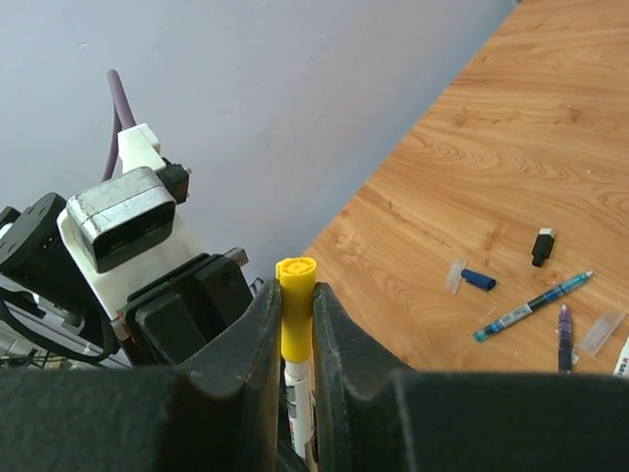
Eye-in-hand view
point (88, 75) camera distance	65.8 centimetres.
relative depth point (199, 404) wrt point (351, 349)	-4.8 centimetres.
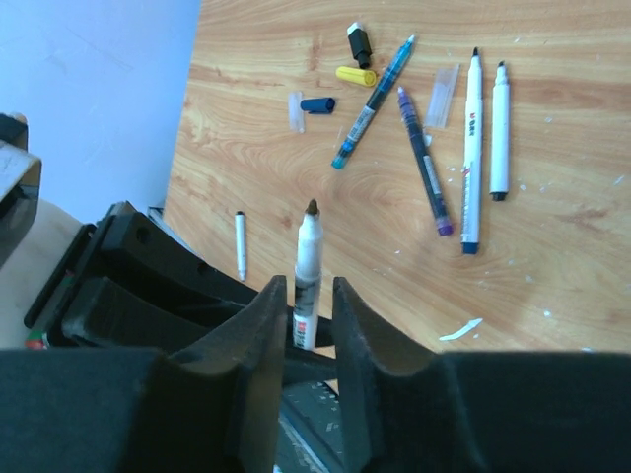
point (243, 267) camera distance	45.8 centimetres.
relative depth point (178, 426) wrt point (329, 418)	-30.1 centimetres.
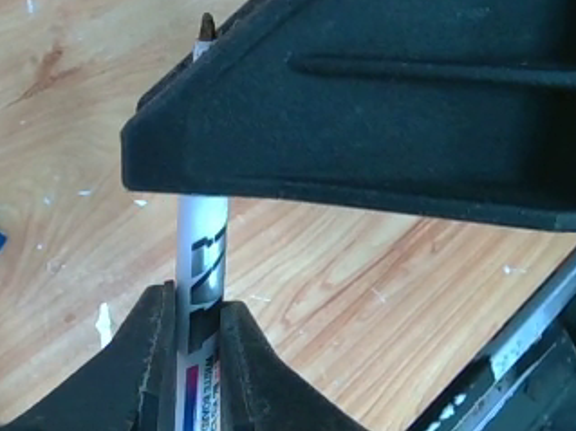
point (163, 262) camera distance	25.7 centimetres.
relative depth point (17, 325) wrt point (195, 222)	9.0 centimetres.
